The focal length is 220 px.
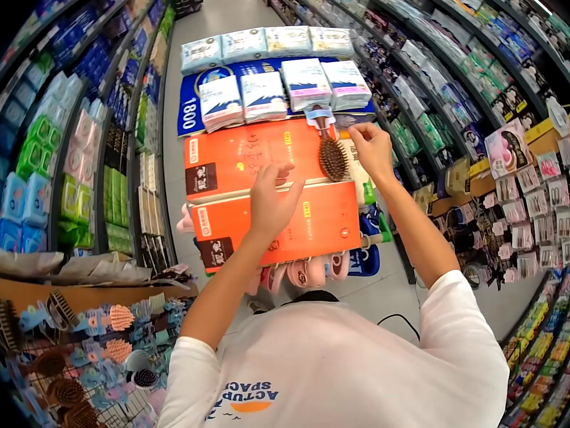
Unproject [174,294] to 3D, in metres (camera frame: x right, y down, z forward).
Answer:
(-0.595, 0.421, 0.998)

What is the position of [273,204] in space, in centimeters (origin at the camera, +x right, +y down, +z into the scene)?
(-1.7, -1.4, 32.4)

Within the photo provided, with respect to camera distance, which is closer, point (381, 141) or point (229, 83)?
point (381, 141)

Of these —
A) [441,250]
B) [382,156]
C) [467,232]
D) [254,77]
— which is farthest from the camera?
[467,232]

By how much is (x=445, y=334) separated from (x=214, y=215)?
478 millimetres

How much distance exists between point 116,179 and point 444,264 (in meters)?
1.436

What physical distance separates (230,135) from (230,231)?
0.228 m

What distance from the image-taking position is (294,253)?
19.24 inches

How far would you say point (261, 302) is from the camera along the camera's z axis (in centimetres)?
136.7

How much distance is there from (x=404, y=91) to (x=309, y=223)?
1.211 meters

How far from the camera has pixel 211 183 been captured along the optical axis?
47.9 centimetres

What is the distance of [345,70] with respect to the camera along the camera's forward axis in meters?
0.451

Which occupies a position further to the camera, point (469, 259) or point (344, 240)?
point (469, 259)

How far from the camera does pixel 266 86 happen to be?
442 millimetres

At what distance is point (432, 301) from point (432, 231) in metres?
0.114

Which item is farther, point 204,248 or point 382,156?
point 204,248

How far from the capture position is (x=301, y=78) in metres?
0.437

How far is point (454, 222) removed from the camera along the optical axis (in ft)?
2.975

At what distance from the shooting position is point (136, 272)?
0.645m

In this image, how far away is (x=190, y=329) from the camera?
28.7 centimetres

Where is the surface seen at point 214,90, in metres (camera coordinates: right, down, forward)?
(-0.170, -0.294, 0.443)

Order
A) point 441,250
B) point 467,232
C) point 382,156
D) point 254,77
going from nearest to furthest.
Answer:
point 441,250 < point 382,156 < point 254,77 < point 467,232

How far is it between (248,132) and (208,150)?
0.106 m
